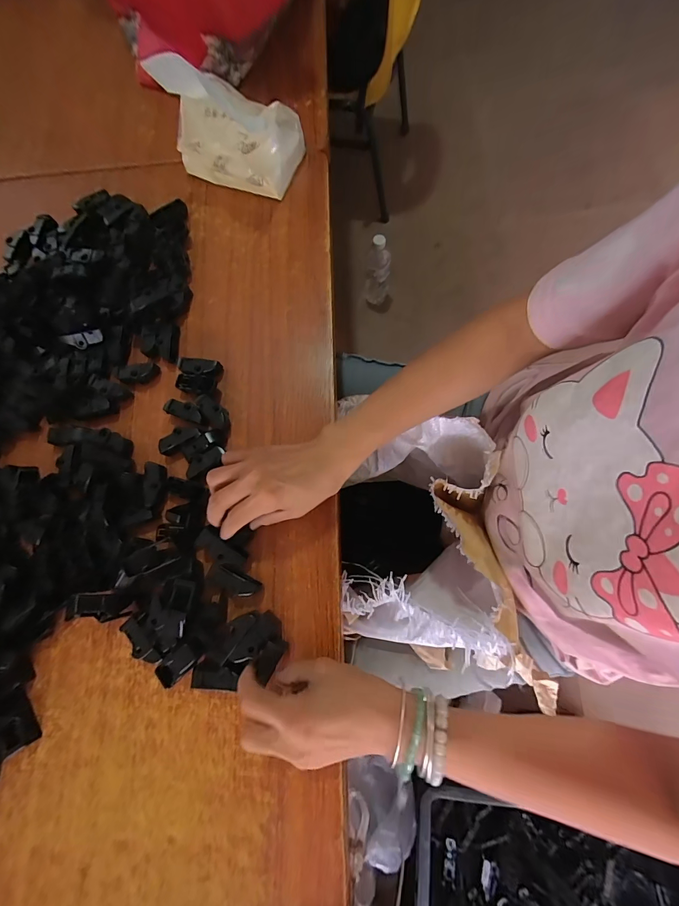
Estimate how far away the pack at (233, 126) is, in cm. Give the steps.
Endpoints: (140, 64), (304, 141)
True span ~ 20.4 cm
Span in pixels = sqrt((304 - 140)**2 + (141 - 64)**2) = 181 px
Focal length ~ 360 px
Distance from the camera = focal length * true span / span in pixels = 360 * 20.4 / 181 = 40.6 cm
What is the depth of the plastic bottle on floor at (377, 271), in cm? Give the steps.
Endpoints: (380, 234), (375, 308)
True span ~ 20.3 cm
Span in pixels = sqrt((380 - 375)**2 + (308 - 234)**2) = 74 px
Distance from the camera = focal length * true span / span in pixels = 360 * 20.3 / 74 = 98.8 cm
